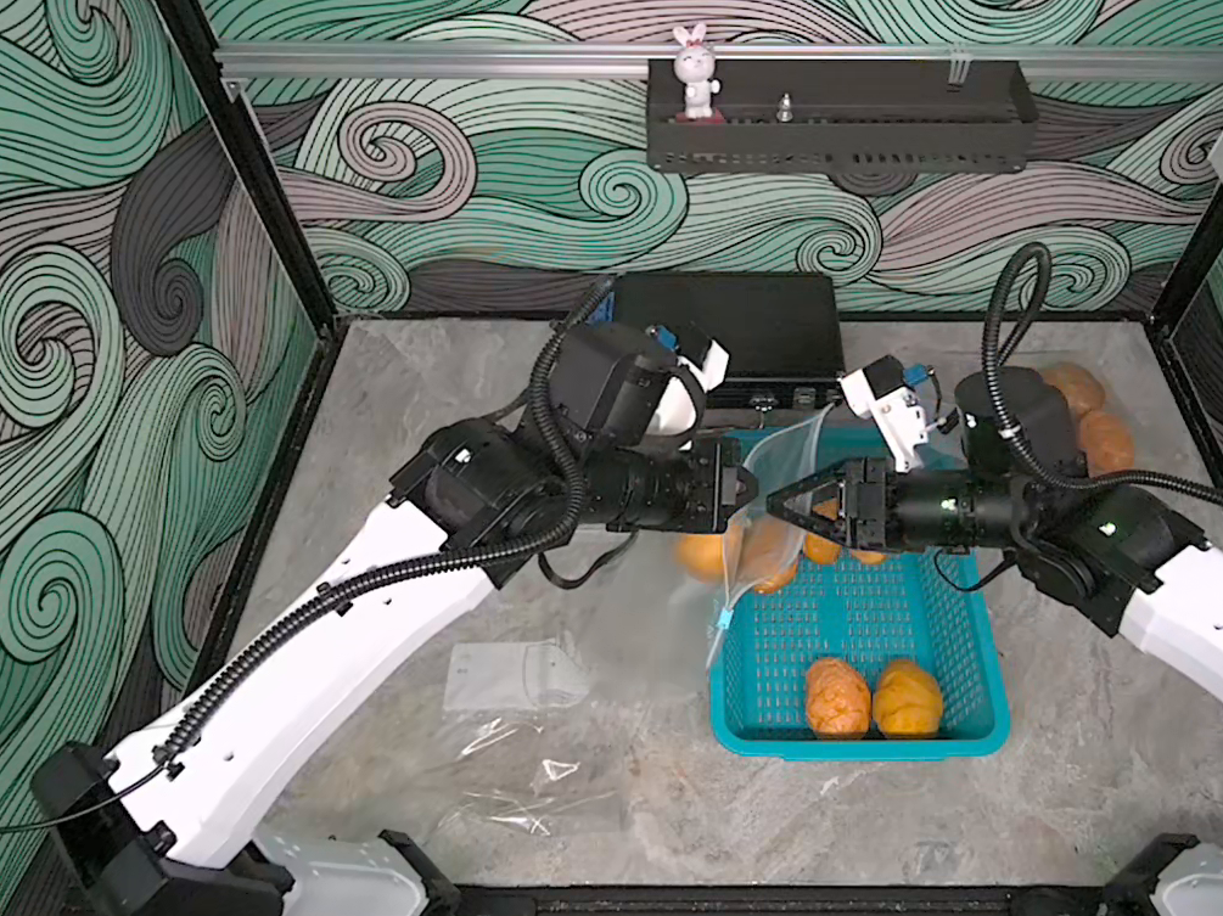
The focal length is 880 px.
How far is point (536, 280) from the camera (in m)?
1.232
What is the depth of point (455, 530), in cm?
45.2
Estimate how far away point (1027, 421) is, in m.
0.547
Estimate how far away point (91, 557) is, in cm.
81.6
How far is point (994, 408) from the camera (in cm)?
54.7
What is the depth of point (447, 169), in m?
1.111
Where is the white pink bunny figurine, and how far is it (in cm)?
(694, 62), 90.5 cm
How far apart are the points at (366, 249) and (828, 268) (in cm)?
62.9
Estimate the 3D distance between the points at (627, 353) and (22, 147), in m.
0.591
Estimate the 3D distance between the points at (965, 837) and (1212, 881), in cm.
24.5
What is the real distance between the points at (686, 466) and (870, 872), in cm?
45.7
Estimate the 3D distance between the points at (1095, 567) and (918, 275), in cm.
75.5
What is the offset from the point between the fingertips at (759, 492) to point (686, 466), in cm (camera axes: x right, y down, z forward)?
-5.5, -2.7, -8.8
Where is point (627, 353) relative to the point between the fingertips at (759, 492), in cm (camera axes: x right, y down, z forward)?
-8.6, -10.0, -18.3
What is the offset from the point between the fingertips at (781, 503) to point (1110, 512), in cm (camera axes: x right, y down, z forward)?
18.9, -1.4, -16.0
